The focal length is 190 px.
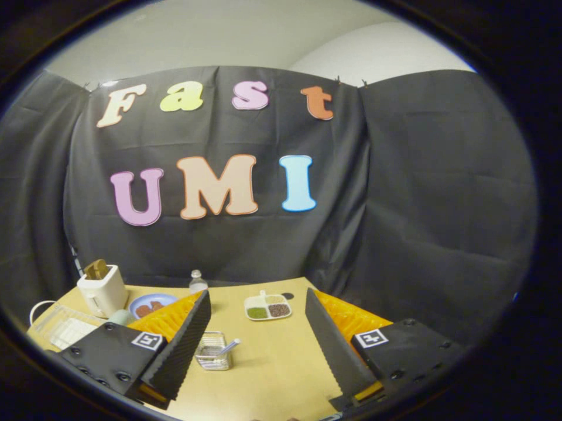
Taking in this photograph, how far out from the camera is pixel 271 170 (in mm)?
905

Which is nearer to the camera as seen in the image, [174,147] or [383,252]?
[174,147]

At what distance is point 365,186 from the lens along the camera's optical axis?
100.7 centimetres

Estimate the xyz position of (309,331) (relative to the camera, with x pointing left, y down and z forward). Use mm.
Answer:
(-97, 418, 466)

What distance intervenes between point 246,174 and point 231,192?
117 mm

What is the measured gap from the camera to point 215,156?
829 mm

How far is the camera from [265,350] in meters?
0.380

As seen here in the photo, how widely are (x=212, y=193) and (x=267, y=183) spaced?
265mm

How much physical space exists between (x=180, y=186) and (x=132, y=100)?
29.05 inches

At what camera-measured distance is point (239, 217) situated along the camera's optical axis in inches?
34.82

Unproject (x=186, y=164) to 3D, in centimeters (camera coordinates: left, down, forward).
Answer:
(43.6, -25.6, 79.6)

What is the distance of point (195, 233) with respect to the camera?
836mm

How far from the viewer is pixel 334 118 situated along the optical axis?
3.197ft

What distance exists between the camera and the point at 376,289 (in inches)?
34.73

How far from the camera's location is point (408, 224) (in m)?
0.777

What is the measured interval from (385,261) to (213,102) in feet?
4.265

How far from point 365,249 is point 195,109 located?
4.132ft

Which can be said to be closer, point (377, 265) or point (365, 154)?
point (377, 265)

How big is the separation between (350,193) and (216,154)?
0.728m

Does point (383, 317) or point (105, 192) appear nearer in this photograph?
point (105, 192)

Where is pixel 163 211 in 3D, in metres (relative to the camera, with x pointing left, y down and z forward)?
(0.555, 0.003, 0.786)
